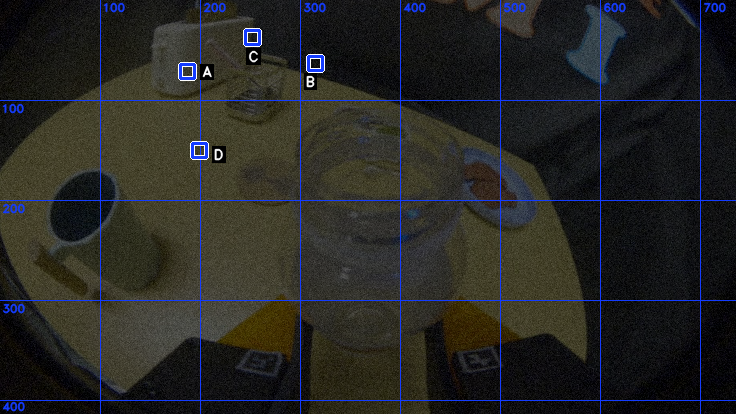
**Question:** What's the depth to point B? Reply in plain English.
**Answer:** I'd estimate 67 cm.

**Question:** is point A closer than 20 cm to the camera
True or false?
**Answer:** False

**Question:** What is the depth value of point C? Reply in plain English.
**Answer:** Its depth is about 63 cm.

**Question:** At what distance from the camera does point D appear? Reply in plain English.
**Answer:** Point D sits about 31 cm away.

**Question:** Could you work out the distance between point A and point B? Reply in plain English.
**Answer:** I get 44 cm.

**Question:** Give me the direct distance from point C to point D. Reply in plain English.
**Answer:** Close to 65 cm.

